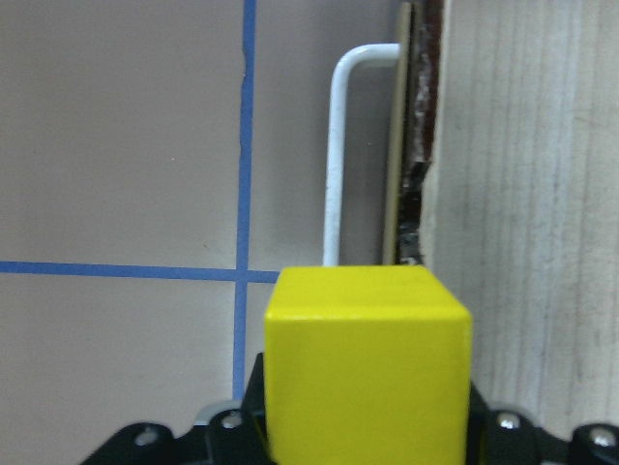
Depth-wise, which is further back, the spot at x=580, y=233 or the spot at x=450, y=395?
The spot at x=580, y=233.
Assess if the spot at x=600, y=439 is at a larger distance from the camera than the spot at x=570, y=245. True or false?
False.
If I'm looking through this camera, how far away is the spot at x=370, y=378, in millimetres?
116 millimeters.
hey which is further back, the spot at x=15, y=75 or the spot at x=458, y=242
The spot at x=15, y=75.
